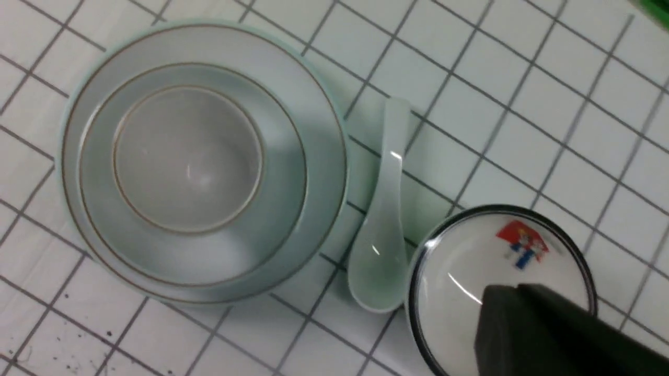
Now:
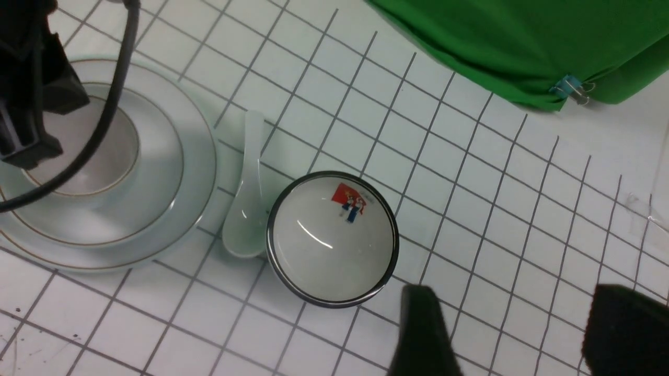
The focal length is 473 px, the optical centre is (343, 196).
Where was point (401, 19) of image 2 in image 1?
out of view
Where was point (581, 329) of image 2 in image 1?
out of view
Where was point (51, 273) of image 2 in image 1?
[145, 296]
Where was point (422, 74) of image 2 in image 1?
[641, 48]
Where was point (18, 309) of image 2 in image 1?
[109, 333]
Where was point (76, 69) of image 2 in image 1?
[176, 40]
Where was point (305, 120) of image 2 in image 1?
[465, 112]
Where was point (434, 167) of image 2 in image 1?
[645, 192]
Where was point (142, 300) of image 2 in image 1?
[246, 339]
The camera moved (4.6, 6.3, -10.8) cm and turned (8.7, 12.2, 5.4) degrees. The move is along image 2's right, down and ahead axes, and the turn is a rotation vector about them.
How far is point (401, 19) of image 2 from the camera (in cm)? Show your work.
In image 1: out of view, so can't triangulate
Depth ~ 51.7 cm
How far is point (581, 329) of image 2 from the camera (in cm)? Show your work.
In image 1: out of view, so can't triangulate
Depth ~ 49.4 cm
